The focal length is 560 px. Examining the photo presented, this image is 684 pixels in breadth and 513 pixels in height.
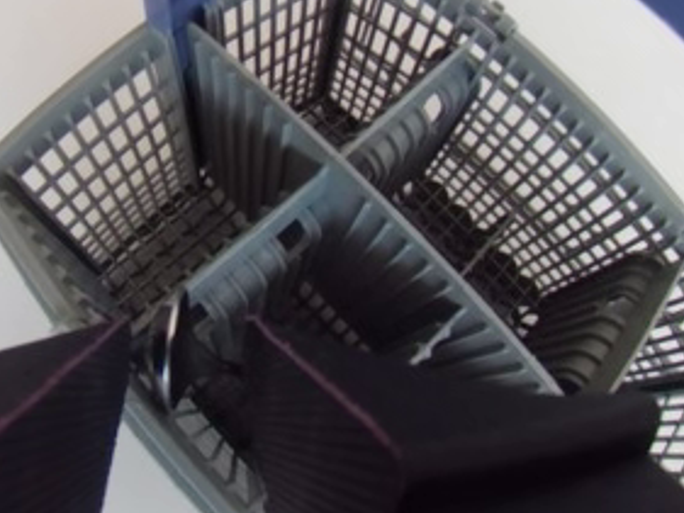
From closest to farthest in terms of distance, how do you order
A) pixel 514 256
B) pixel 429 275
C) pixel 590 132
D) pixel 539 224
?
pixel 429 275
pixel 590 132
pixel 539 224
pixel 514 256

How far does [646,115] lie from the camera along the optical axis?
0.312 metres

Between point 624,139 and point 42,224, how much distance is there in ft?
0.595

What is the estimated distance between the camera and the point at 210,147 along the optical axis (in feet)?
0.626

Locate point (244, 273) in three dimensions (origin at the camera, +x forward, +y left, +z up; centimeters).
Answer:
(14.3, 2.5, -0.5)

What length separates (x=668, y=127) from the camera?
31.4 cm

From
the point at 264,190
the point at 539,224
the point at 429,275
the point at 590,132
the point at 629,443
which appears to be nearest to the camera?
the point at 629,443

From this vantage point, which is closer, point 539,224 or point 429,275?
point 429,275

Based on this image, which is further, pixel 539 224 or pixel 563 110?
pixel 539 224

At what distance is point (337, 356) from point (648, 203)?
0.128m

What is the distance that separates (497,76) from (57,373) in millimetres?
156

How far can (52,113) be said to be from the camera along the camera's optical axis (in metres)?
0.126

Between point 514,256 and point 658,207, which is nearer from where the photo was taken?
point 658,207

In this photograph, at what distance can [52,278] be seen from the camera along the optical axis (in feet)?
0.373

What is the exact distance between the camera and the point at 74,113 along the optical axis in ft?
0.431

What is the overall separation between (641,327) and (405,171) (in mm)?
97

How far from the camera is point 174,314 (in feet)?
0.350

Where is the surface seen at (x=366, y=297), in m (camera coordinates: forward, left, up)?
(0.174, -0.008, -0.013)

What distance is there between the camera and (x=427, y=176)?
232 mm

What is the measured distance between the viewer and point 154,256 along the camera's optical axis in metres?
0.224

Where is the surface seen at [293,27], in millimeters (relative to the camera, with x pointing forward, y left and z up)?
(191, 15, 84)

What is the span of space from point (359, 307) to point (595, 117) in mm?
97

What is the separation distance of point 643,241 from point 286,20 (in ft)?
0.482
